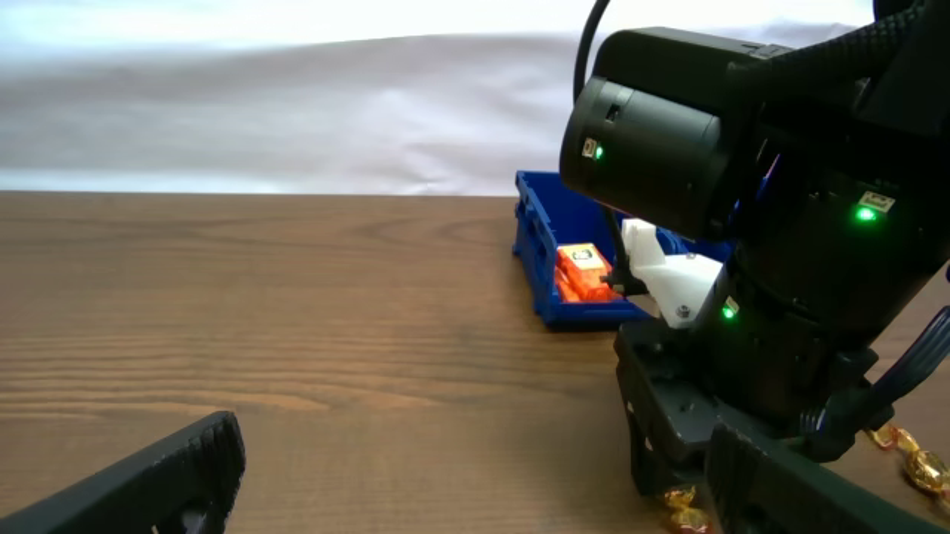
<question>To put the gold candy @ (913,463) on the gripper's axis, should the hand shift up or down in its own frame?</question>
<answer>Shift down.</answer>
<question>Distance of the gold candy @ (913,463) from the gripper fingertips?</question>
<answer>Around 13.7 inches to the gold candy @ (913,463).</answer>
